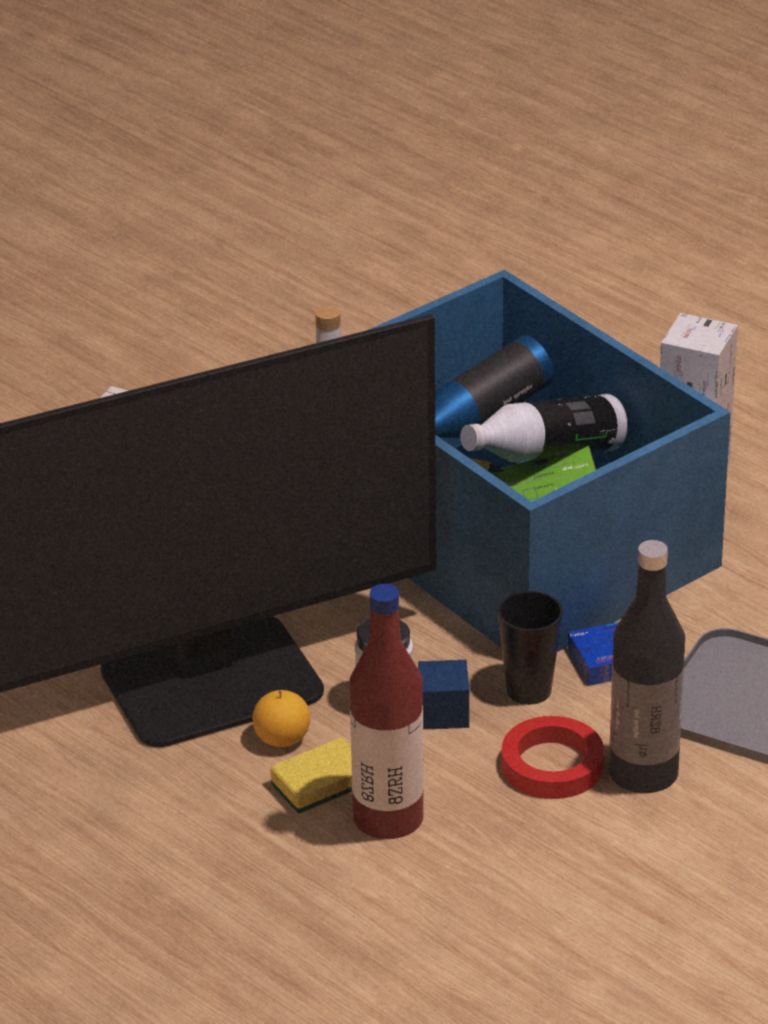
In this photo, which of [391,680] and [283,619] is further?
[283,619]

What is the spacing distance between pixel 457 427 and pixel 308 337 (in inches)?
19.30

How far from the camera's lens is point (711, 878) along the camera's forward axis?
11.214 ft

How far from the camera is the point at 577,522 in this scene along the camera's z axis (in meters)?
3.640

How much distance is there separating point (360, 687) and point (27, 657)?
40.7 cm

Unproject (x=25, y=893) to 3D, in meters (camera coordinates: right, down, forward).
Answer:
(-0.374, 0.398, 3.415)

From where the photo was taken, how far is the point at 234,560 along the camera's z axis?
11.820ft

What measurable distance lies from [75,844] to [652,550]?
0.688 m

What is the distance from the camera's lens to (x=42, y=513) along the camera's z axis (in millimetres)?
3458

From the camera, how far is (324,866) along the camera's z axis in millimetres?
3442

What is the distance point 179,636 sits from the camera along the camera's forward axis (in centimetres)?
363.0

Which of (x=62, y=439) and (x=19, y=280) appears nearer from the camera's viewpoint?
(x=62, y=439)

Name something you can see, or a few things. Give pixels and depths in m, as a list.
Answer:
- bottle [550,428]: 3.775 m

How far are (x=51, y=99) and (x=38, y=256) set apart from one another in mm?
439

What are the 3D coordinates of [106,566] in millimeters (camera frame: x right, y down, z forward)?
(-300, 59, 3533)

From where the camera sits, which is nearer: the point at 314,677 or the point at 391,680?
the point at 391,680

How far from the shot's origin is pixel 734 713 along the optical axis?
3631mm

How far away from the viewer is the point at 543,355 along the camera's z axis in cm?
387.2
